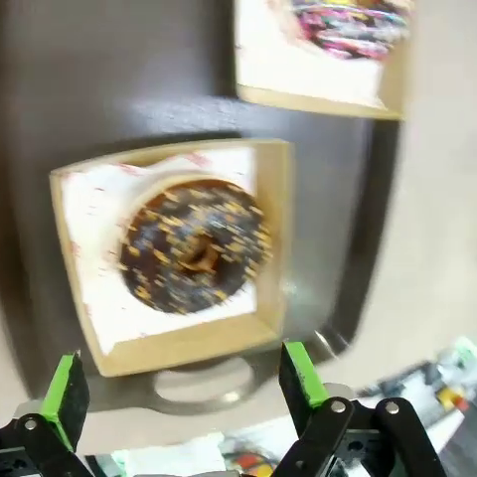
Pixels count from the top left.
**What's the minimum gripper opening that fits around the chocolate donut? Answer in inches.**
3.5

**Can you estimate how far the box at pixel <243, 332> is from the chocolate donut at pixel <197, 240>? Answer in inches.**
3.6

